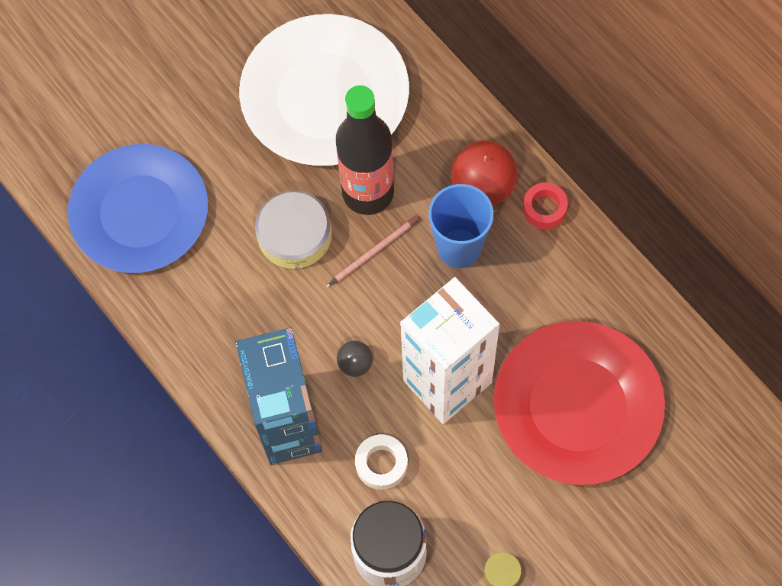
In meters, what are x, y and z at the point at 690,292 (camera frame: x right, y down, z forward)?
(0.411, -0.001, 2.169)

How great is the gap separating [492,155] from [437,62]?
0.584 ft

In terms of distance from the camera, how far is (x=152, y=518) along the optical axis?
2.381m

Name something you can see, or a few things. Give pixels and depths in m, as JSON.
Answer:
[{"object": "plate", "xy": [137, 208], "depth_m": 1.817}, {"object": "cylinder", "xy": [502, 570], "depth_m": 1.646}]

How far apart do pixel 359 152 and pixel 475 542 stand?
0.432 meters

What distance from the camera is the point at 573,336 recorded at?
5.719ft

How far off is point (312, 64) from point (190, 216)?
0.786 ft

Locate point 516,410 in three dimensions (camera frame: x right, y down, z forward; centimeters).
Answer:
(13.6, 12.7, 171.8)

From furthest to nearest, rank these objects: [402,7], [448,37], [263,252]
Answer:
[448,37], [402,7], [263,252]

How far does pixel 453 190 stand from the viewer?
171.9 cm

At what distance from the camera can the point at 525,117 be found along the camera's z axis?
226.8 centimetres

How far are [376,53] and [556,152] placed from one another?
0.467 metres

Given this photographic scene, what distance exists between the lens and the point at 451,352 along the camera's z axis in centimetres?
154.3

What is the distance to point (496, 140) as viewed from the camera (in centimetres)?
184.2

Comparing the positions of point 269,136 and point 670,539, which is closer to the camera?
point 670,539

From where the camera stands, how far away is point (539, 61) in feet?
6.866

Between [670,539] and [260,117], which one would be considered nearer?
[670,539]

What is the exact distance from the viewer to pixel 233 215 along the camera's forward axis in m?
1.816
